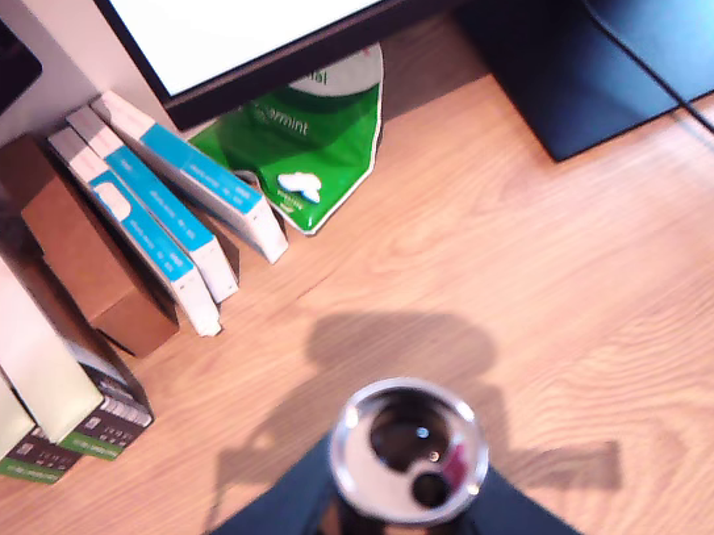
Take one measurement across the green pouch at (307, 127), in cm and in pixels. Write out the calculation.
True size ≈ 10.8 cm
Endpoints: (258, 181), (380, 47)
Size in pixels = √((380 - 258)² + (181 - 47)²) = 181 px
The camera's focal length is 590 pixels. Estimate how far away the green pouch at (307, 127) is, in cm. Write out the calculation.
Depth = focal length · true size / size in pixels = 590 · 10.8 / 181 = 35.2 cm
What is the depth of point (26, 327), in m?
0.31
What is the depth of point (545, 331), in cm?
31.6
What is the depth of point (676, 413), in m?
0.29
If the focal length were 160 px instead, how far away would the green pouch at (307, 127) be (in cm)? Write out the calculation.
Depth = focal length · true size / size in pixels = 160 · 10.8 / 181 = 9.5 cm
